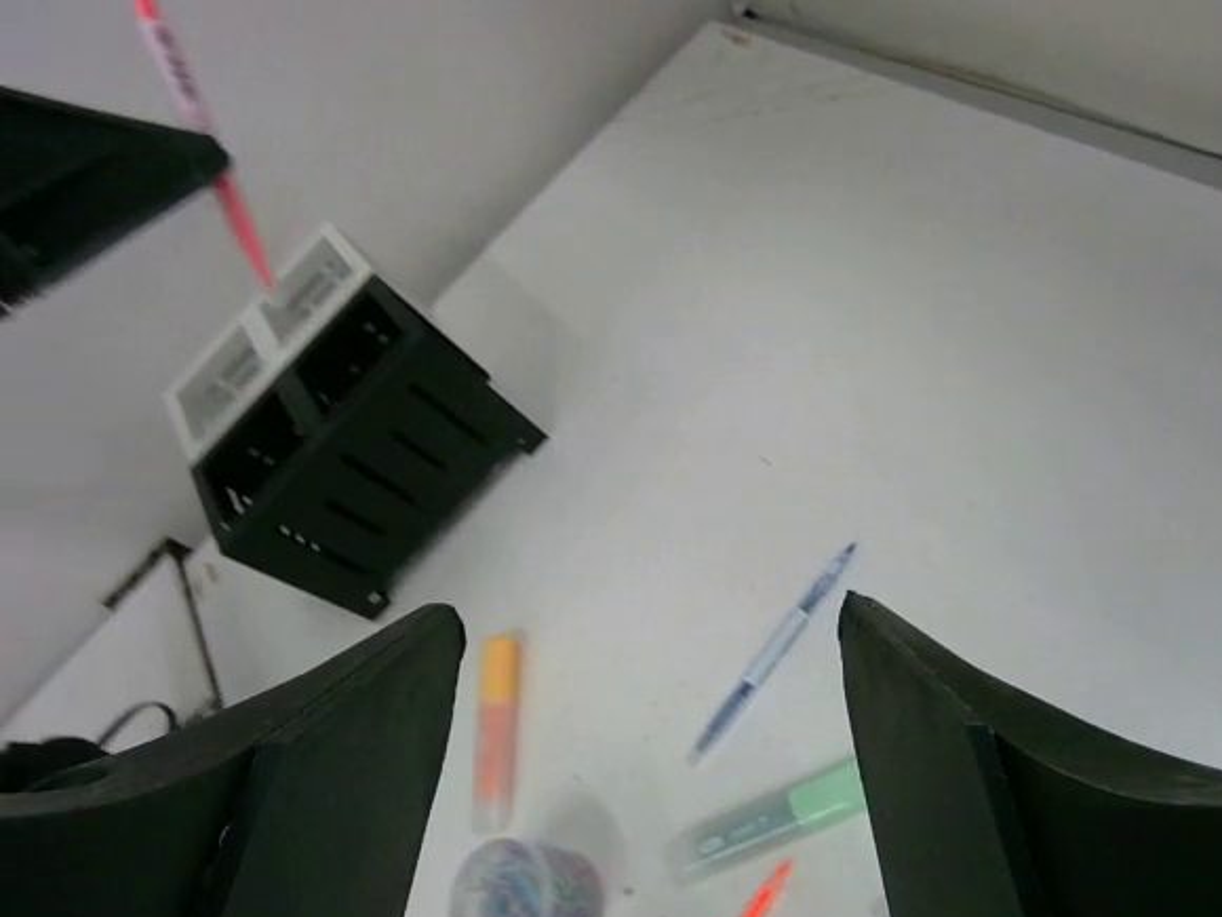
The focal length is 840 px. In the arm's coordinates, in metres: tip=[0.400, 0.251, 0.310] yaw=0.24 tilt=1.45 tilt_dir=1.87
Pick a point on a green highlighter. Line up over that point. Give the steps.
Green highlighter: at (816, 802)
Going straight down, the gripper lands at: (939, 861)
Error right in the image ≈ -0.050 m
Error up in the image ≈ 0.028 m
Image right, in the arm's axes = (cos(yaw), sin(yaw)) = (cos(0.24), sin(0.24)) = (0.971, 0.238)
Image up, in the arm's axes = (-sin(yaw), cos(yaw)) = (-0.238, 0.971)
Move = error right × image right + error up × image up = -0.050 × (0.971, 0.238) + 0.028 × (-0.238, 0.971) = (-0.055, 0.015) m
Goal = tip + move = (0.400, 0.251) + (-0.055, 0.015) = (0.345, 0.266) m
Distance to move = √((-0.055)² + 0.015²) = 0.057 m
Lined up already (within 0.02 m)? 0.057 ≥ 0.02, so no
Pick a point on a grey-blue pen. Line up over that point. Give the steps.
Grey-blue pen: at (797, 616)
Going straight down, the gripper lands at: (939, 861)
Error right in the image ≈ -0.054 m
Error up in the image ≈ 0.126 m
Image right, in the arm's axes = (cos(yaw), sin(yaw)) = (cos(0.24), sin(0.24)) = (0.971, 0.238)
Image up, in the arm's axes = (-sin(yaw), cos(yaw)) = (-0.238, 0.971)
Move = error right × image right + error up × image up = -0.054 × (0.971, 0.238) + 0.126 × (-0.238, 0.971) = (-0.082, 0.109) m
Goal = tip + move = (0.400, 0.251) + (-0.082, 0.109) = (0.318, 0.360) m
Distance to move = √((-0.082)² + 0.109²) = 0.136 m
Lined up already (within 0.02 m)? 0.136 ≥ 0.02, so no
